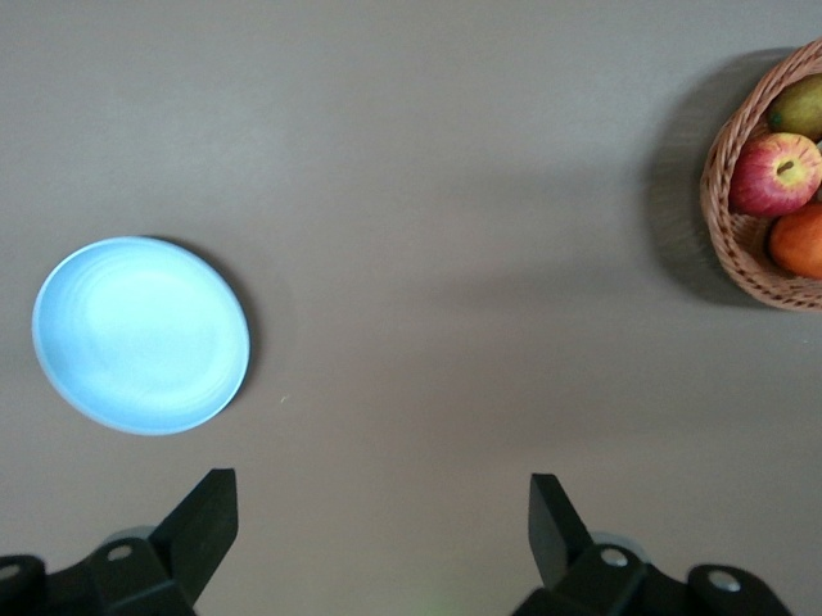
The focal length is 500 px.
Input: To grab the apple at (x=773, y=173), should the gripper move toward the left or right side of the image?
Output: right
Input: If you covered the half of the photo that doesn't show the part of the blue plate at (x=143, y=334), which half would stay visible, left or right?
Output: left
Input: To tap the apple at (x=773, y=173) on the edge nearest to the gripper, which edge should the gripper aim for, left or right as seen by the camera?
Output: left
